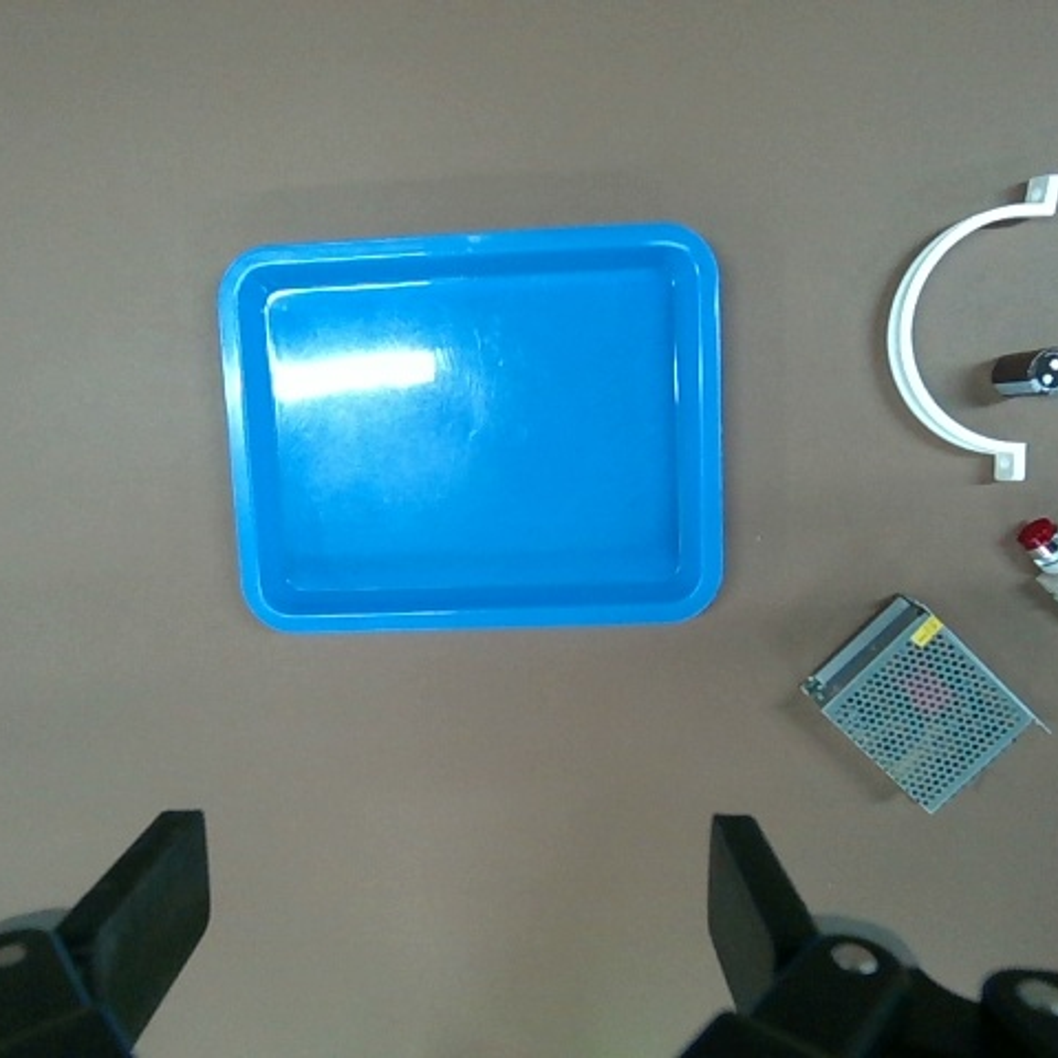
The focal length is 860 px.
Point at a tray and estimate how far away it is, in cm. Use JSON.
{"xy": [472, 419], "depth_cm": 60.1}
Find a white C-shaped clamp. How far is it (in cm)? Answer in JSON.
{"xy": [1041, 199], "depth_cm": 54.7}
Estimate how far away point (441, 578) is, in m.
0.618
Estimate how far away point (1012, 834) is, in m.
0.628
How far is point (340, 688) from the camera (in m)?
0.634
